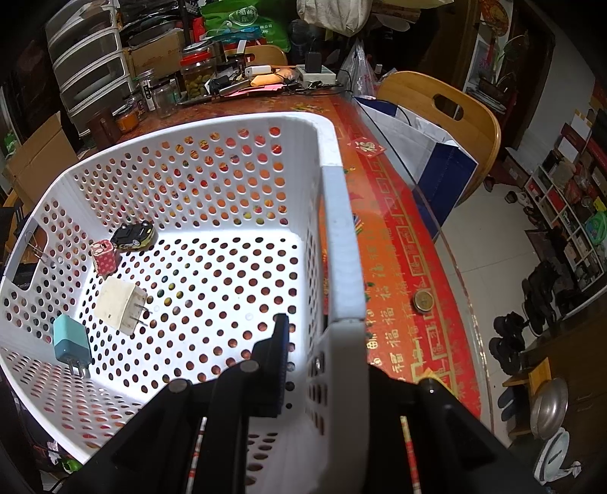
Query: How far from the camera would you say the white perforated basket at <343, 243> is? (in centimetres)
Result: roughly 8.0 cm
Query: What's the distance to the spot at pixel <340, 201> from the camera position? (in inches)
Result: roughly 3.6 in
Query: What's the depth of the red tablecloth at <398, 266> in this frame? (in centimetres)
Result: roughly 22.6 cm
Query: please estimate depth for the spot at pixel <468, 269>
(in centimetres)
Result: roughly 110.0 cm
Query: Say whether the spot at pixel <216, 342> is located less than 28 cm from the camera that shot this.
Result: yes
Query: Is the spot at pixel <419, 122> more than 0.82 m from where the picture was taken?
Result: no
